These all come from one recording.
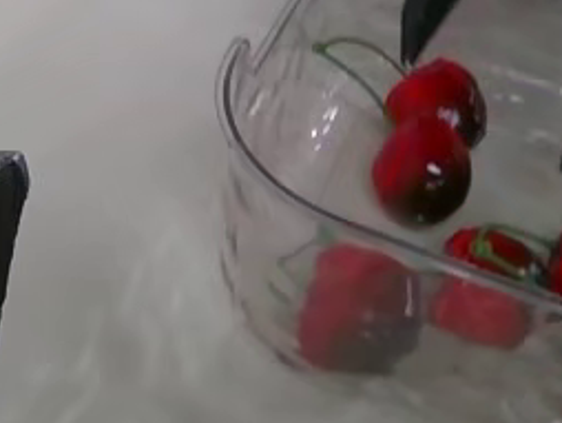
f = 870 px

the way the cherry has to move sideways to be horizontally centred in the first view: left.
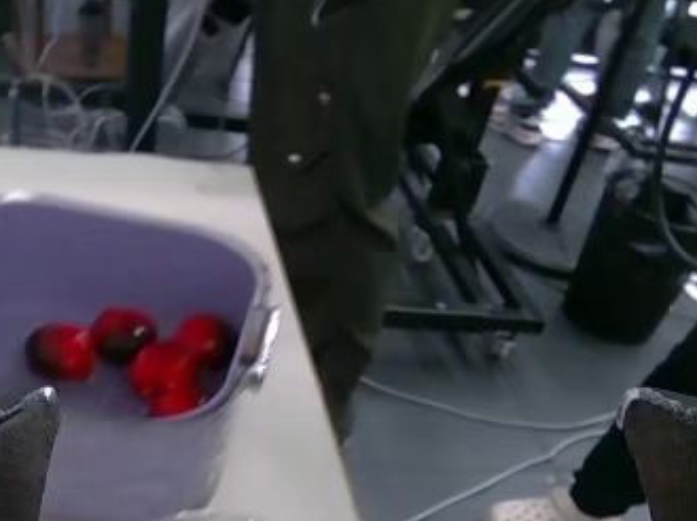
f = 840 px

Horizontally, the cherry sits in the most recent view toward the left.
